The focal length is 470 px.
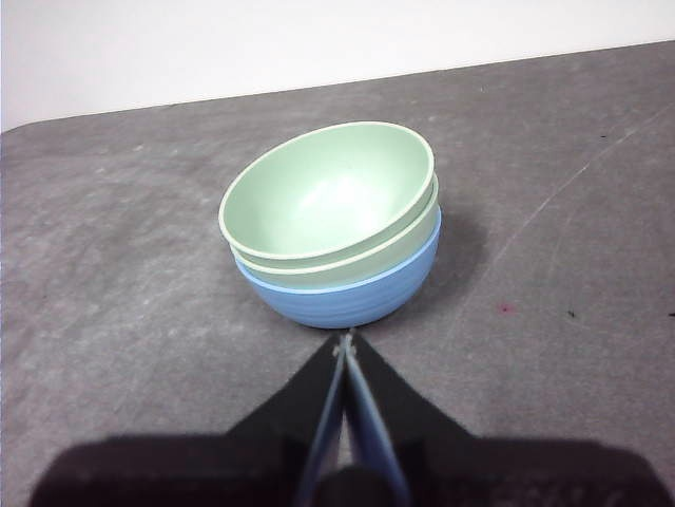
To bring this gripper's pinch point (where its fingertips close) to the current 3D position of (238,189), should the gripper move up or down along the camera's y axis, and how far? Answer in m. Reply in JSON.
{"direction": "up", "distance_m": 0.068}

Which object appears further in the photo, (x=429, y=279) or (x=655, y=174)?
(x=655, y=174)

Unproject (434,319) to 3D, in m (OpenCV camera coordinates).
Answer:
(0.056, 0.043, 0.303)

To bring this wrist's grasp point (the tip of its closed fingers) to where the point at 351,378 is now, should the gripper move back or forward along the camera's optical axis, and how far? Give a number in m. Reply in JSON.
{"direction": "back", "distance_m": 0.024}

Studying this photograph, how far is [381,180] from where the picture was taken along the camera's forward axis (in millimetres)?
348

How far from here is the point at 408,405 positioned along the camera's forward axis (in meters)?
0.089

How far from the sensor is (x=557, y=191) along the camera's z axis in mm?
389

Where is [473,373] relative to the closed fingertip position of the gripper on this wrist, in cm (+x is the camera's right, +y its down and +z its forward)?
(7.0, 4.1, 13.0)

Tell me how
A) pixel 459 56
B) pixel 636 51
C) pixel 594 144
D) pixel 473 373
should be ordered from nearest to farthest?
pixel 473 373, pixel 594 144, pixel 636 51, pixel 459 56

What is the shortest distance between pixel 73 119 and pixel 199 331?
75.3 cm

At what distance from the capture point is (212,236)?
0.443 meters

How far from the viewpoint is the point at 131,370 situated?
12.46 inches

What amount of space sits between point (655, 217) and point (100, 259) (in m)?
0.463

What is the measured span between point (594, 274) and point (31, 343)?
1.324ft

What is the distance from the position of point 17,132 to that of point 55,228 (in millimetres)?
529

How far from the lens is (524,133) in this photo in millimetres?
483

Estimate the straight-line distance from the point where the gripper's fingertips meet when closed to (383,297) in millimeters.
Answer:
139

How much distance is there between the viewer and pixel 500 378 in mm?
257

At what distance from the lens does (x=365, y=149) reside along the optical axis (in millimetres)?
341

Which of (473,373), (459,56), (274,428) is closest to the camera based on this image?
(274,428)

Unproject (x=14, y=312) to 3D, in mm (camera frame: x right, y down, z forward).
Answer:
(-278, 50, 400)

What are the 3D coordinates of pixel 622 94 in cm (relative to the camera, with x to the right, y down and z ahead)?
(29.6, -16.8, 51.0)

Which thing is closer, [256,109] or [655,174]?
[655,174]

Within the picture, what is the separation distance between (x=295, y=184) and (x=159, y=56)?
571 mm

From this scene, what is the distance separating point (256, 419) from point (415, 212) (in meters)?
0.191

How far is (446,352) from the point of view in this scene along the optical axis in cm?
27.9
